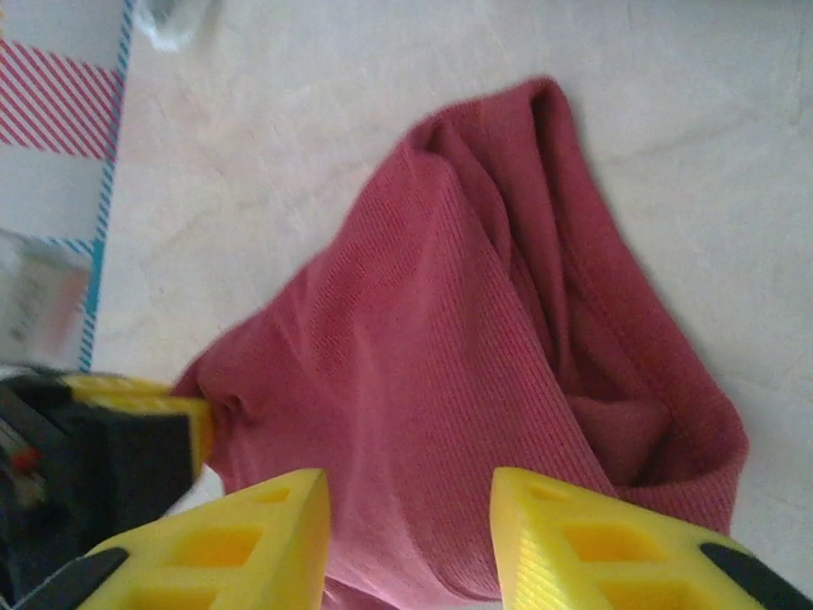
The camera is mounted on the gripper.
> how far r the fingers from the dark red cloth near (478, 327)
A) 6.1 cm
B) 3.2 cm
A)
